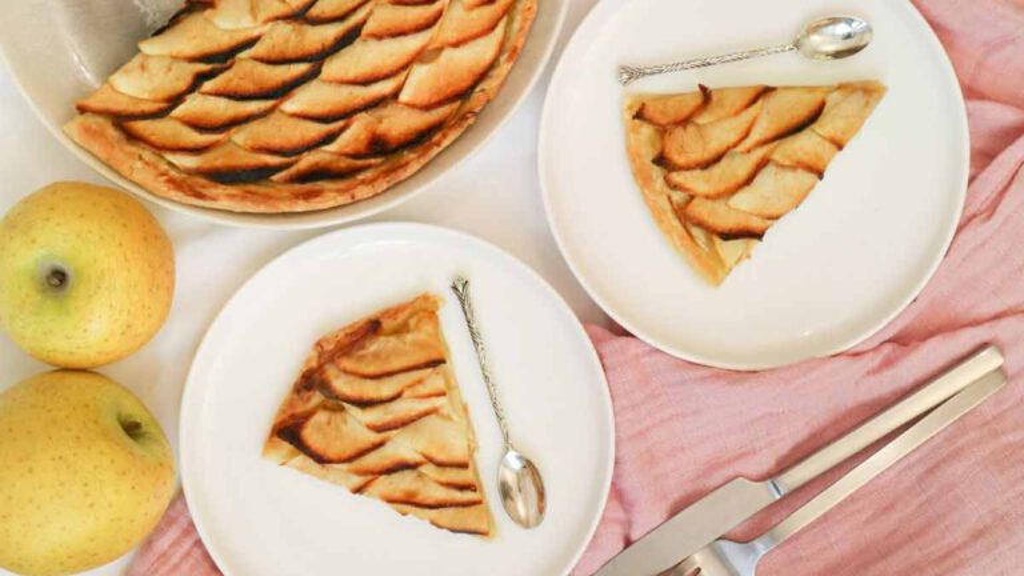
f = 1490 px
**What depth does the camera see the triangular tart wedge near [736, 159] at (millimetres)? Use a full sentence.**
From the viewpoint of this photo, the triangular tart wedge near [736, 159] is 721 mm away.

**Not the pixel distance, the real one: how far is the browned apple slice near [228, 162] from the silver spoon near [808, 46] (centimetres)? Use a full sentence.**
The 3D distance between the browned apple slice near [228, 162] and the silver spoon near [808, 46] comes to 28 cm.

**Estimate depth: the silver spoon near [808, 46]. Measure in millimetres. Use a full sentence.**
The silver spoon near [808, 46] appears at a camera distance of 720 mm.

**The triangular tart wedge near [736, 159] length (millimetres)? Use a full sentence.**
The span of the triangular tart wedge near [736, 159] along its longest direction is 125 mm.

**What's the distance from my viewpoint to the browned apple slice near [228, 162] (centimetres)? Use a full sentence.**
The browned apple slice near [228, 162] sits 66 cm from the camera.

